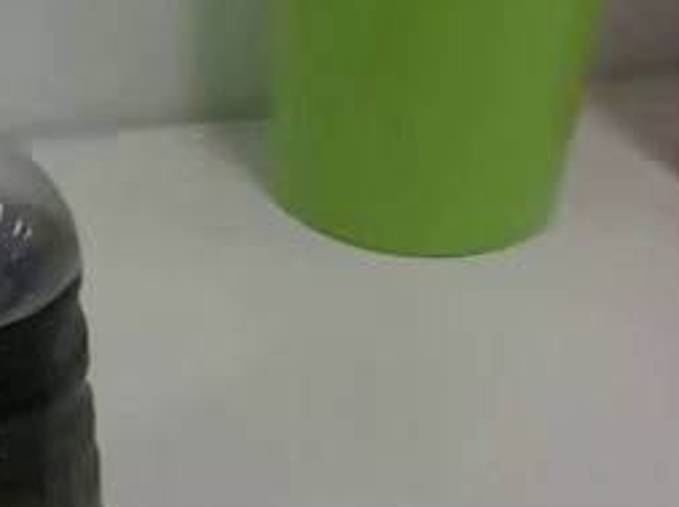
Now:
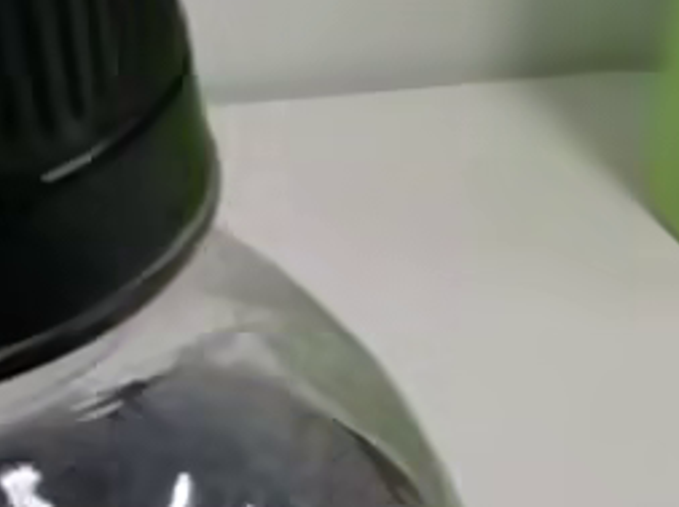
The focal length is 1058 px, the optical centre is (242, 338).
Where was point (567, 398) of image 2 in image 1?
[213, 296]
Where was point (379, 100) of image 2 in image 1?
[110, 139]
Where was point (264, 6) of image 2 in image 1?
[26, 77]
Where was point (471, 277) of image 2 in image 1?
[162, 238]
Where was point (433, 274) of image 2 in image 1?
[139, 238]
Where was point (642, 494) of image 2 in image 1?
[249, 338]
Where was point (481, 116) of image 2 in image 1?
[177, 147]
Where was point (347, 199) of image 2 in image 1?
[87, 199]
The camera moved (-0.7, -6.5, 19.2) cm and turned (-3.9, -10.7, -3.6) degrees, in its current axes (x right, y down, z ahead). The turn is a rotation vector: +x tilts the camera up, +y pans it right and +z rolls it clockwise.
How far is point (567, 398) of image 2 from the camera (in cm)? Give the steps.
Same point in image 1: (213, 296)
Lens distortion: small
Without the rotation = (213, 296) rotated by (3.9, 10.7, 3.6) degrees = (417, 227)
Disparity in y = 227 - 398 = -171 px
Pixels from centre = 227 - 338 = -111 px
Depth = (focal length * move down - pixels from centre * move ahead) / disparity = (1058 * (-6.5) - (-111) * 19.2) / (-171) = (-6877 - (-2131.2)) / (-171) = -4745.8 / (-171) = 27.8 cm
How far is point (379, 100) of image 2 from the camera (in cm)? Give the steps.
Same point in image 1: (110, 139)
Lens distortion: small
Without the rotation = (110, 139) rotated by (3.9, 10.7, 3.6) degrees = (323, 63)
Disparity in x = 323 - 379 = -56 px
Pixels from centre = 323 - 242 = 81 px
Depth = (focal length * move right - pixels from centre * move ahead) / disparity = (1058 * (-0.7) - 81 * 19.2) / (-56) = (-740.6 - 1555.2) / (-56) = -2295.8 / (-56) = 41.0 cm
